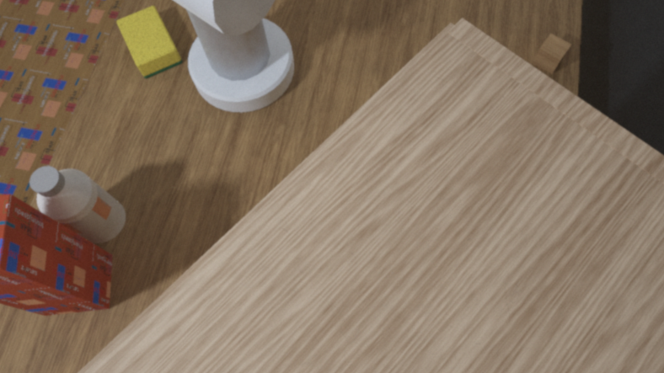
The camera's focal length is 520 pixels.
Could you check which is nearer to the camera, the spot at x=390, y=45 or the spot at x=61, y=309?
(A) the spot at x=61, y=309
(B) the spot at x=390, y=45
A
Pick the nearer of the sponge at x=149, y=42 and the box at x=29, y=259.
(A) the sponge
(B) the box
B
Find the depth of the block at x=551, y=53.
(A) 42.9 cm
(B) 113.9 cm
(C) 69.9 cm
(D) 185.4 cm
C
Find the real distance, not the image one, between the sponge at x=149, y=42 and the box at x=29, y=259.
(A) 77.7 cm
(B) 37.1 cm
B
Tell me how far it is between the bottle at x=77, y=203 and the block at x=551, y=53.
(A) 40.8 cm
(B) 62.3 cm
B
Looking at this photo, what's the depth of the bottle at x=77, y=203?
(A) 56.6 cm
(B) 123.6 cm
A
Depth of the spot at x=24, y=192 from the viewer?
(A) 138.3 cm
(B) 72.3 cm
A
What's the straight distance from the spot at x=184, y=337 over to the spot at x=24, y=192?
(A) 267.6 cm
(B) 133.0 cm
B
